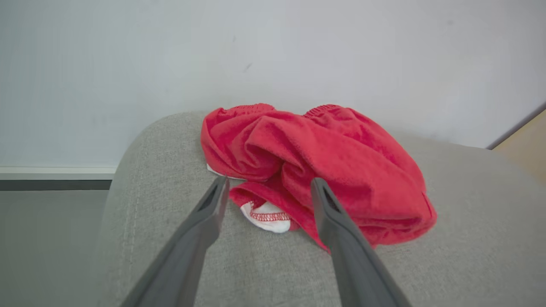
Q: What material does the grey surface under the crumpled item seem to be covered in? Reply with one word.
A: Fabric
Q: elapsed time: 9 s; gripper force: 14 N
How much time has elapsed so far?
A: So far, 9 seconds have elapsed.
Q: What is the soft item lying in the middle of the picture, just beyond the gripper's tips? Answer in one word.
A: Clothing
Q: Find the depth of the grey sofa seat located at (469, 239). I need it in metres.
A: Close to 0.201 m.
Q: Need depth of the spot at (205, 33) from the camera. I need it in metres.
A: Approximately 0.299 m.
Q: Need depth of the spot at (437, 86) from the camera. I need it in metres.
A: Roughly 0.475 m.
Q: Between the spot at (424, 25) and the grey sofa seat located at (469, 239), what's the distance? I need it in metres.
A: I get 0.372 m.
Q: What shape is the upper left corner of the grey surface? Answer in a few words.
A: Smoothly rounded
